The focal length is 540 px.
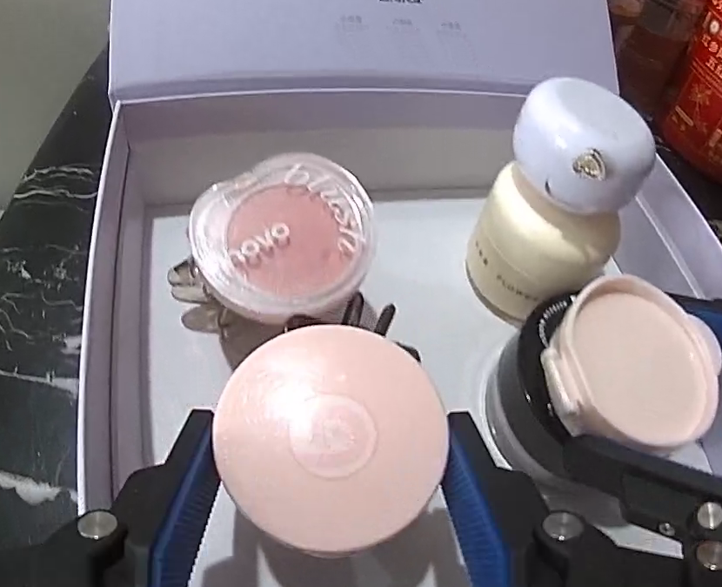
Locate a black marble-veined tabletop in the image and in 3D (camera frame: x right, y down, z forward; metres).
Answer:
(19,331), at (-0.131, 0.016, 0.176)

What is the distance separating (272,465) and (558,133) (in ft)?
0.419

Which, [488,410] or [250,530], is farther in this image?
[488,410]

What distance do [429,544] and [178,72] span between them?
183 millimetres

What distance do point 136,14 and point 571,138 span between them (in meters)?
0.159

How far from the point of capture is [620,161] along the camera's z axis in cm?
15.1

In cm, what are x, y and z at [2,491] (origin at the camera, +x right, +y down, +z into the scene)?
(-11.9, 6.8, 14.0)

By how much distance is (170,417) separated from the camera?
0.540 feet

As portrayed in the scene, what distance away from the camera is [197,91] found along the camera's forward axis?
17.8cm

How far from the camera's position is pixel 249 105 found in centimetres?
18.8

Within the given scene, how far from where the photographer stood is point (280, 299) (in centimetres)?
14.6

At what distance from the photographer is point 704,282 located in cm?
18.9

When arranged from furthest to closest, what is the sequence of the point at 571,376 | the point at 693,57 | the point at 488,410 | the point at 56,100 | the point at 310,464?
the point at 56,100 > the point at 693,57 > the point at 488,410 > the point at 571,376 > the point at 310,464

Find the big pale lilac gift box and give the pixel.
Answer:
[141,209]

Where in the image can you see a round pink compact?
(330, 444)

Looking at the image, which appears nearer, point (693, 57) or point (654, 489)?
point (654, 489)

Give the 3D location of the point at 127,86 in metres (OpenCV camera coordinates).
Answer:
(-0.084, -0.075, 0.170)

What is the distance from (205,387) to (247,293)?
48 mm

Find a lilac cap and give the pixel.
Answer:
[558, 200]

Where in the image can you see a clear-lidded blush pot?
(282, 244)

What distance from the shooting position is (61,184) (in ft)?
0.728

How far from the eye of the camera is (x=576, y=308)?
0.489ft
